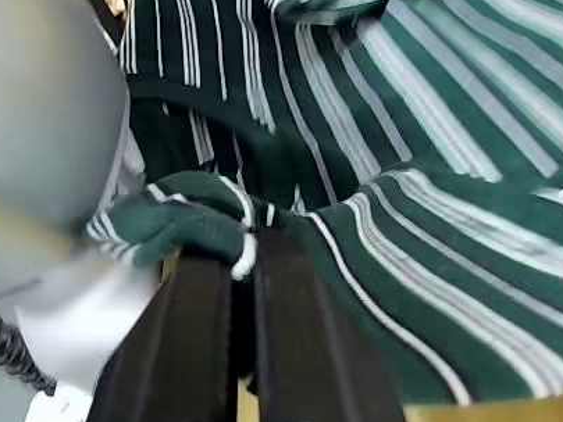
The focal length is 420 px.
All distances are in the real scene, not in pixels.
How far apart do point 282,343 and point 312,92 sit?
198 millimetres

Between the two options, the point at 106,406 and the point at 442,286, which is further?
the point at 442,286

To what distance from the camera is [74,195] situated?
0.114 metres

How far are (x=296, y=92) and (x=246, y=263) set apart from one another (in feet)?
0.607

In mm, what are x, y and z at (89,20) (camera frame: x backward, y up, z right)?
(-139, 66, -66)

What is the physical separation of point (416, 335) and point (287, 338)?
0.072m

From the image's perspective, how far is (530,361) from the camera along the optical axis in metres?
0.118

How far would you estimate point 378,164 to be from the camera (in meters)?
0.202

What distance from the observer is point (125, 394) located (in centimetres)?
5.9

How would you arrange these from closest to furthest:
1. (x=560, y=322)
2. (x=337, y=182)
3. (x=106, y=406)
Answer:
1. (x=106, y=406)
2. (x=560, y=322)
3. (x=337, y=182)

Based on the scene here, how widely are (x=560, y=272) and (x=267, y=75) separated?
0.178 metres

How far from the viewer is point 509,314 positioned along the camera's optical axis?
0.126 meters

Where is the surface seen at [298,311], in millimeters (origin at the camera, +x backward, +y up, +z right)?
(-68, -16, 3)

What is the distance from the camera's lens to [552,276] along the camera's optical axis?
0.428ft

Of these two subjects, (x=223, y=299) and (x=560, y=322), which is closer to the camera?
(x=223, y=299)

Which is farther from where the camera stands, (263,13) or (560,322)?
(263,13)

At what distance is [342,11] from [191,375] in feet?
0.864

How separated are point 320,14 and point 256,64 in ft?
0.201

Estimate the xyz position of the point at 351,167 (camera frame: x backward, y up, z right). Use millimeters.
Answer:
(-205, 21, 33)

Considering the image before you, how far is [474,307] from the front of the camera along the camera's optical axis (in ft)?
0.421

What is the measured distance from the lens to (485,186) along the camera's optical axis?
0.519ft

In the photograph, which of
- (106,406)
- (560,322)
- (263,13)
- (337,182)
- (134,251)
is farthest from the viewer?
(263,13)

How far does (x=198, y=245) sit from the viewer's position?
8.0 cm
